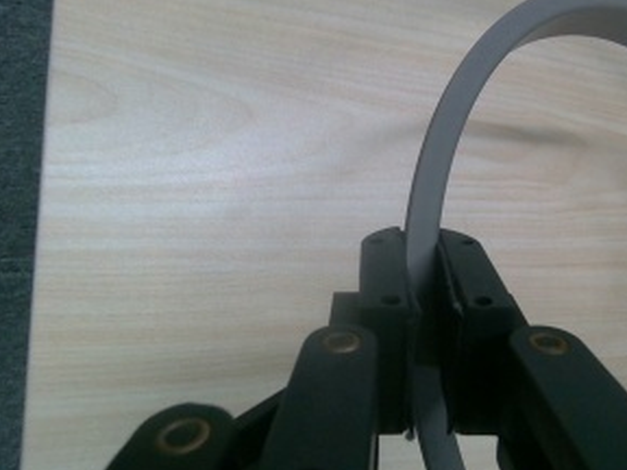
depth at pixel (434,305) = 9.5 cm
nearer item, pixel (460,344) vs pixel (92,188) = pixel (460,344)
camera range to pixel (101,1) = 18.8 cm
depth of pixel (617,105) = 23.4 cm
